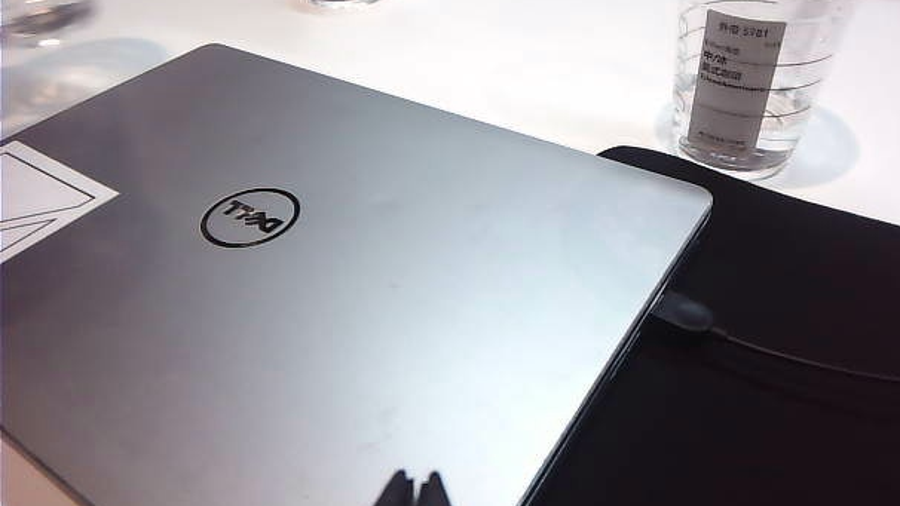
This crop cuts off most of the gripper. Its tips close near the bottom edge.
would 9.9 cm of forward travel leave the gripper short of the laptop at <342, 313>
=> Yes
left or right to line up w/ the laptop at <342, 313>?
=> Left
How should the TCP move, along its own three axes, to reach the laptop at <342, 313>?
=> Left 4.4 cm, down 6.7 cm, forward 12.8 cm
